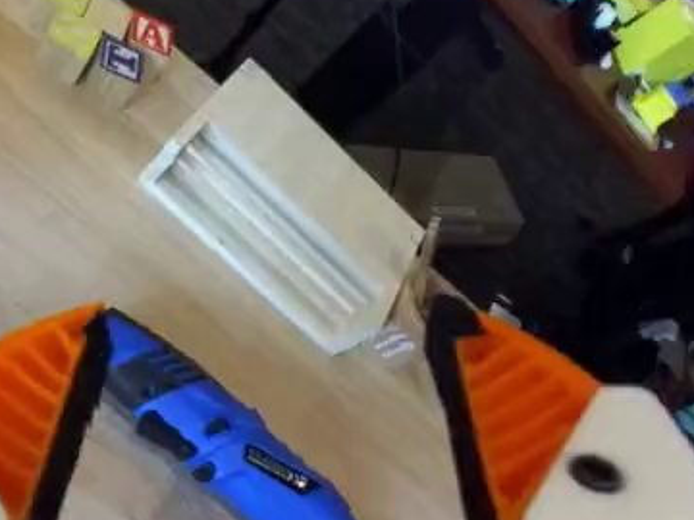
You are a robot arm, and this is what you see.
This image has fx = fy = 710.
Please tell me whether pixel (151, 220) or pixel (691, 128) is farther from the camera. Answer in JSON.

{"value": "pixel (691, 128)"}

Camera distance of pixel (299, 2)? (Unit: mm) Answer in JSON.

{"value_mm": 2264}

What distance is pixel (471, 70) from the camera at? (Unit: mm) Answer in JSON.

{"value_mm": 2642}

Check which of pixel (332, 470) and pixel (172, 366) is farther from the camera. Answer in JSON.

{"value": "pixel (332, 470)"}

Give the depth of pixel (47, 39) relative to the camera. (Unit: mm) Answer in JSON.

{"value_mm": 430}

